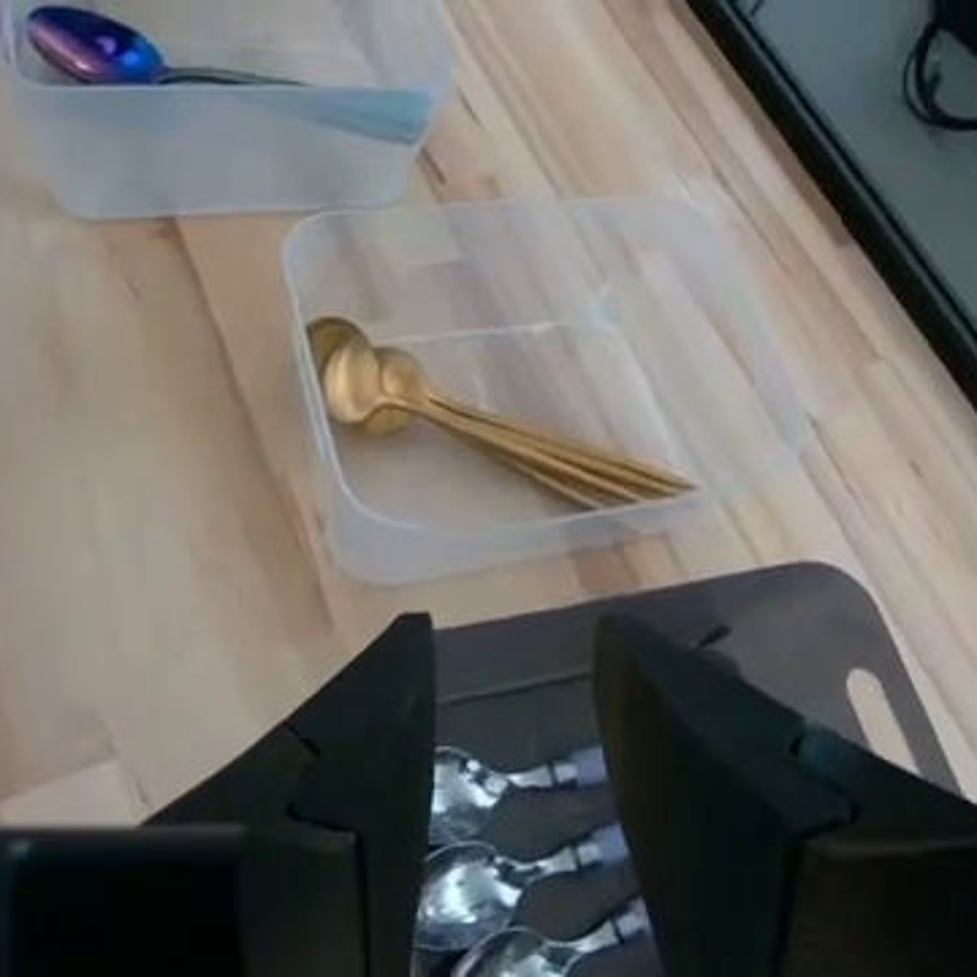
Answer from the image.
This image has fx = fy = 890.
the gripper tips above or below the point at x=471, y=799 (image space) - above
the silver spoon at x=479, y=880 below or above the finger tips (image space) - below
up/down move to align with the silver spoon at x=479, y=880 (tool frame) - down: 187 mm
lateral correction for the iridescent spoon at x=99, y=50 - left: 184 mm
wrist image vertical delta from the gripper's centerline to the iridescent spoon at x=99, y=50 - up: 109 mm
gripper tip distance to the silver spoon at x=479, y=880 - 241 mm
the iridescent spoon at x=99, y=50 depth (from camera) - 438 mm
